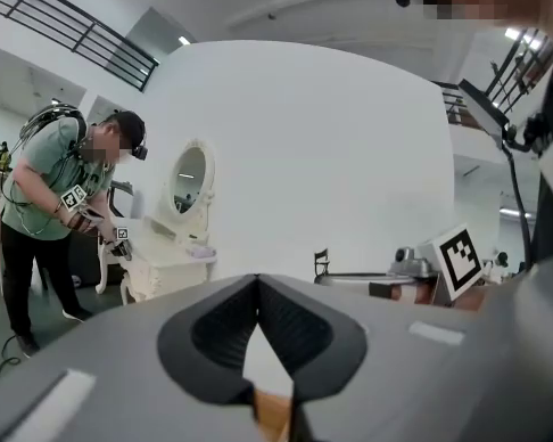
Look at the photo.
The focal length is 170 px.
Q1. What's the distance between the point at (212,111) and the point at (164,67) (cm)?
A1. 225.4cm

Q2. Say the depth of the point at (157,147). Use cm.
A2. 155.9cm

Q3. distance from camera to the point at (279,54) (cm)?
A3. 104.6cm

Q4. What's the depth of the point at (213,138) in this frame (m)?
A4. 1.222m

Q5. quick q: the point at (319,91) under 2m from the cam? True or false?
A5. true

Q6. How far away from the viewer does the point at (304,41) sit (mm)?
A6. 3170mm

